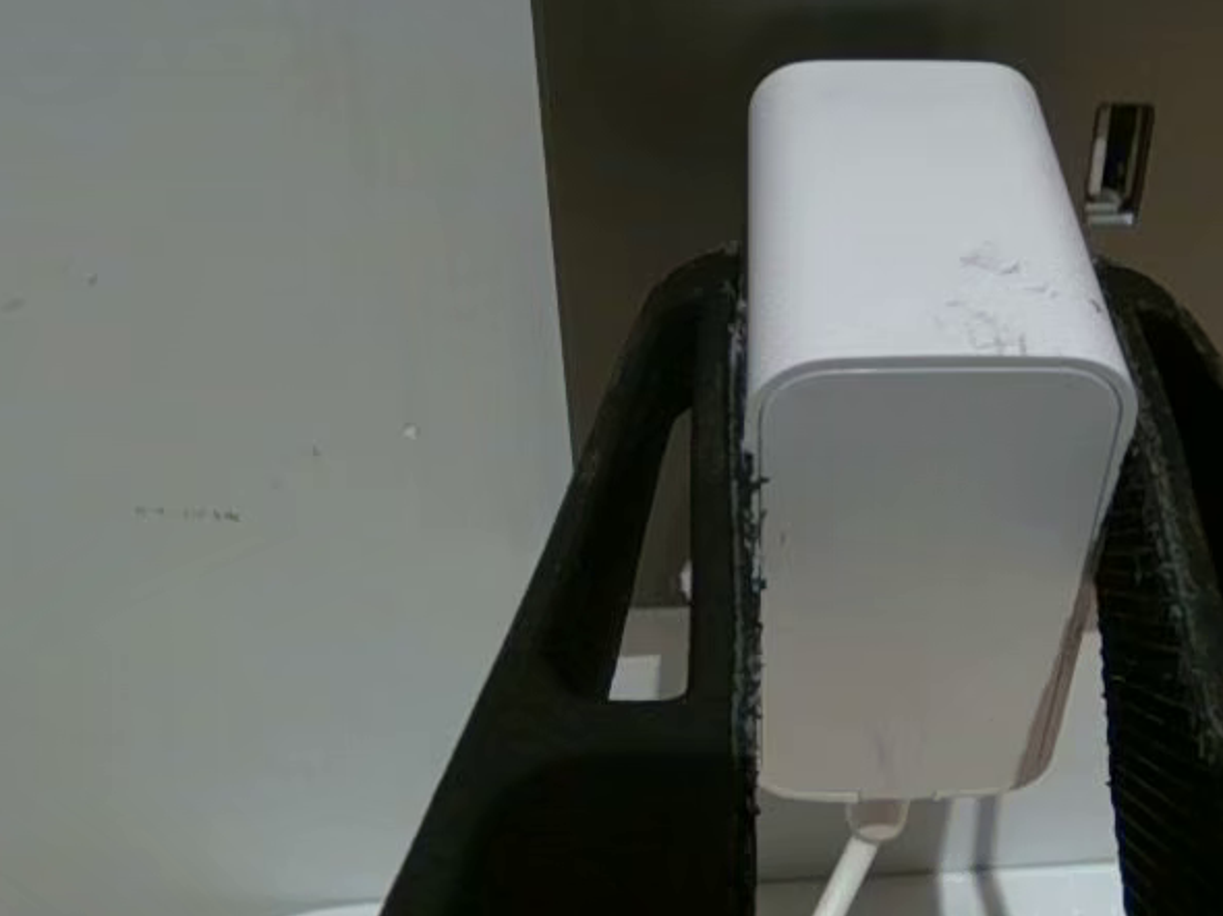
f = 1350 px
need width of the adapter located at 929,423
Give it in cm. 3.2cm
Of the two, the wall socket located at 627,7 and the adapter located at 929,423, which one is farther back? The wall socket
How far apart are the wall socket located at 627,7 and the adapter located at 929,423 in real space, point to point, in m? 0.056m
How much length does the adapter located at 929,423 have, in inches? 3.0in
